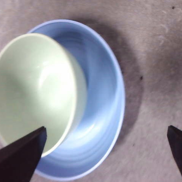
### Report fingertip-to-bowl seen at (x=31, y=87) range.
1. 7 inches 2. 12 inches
1.

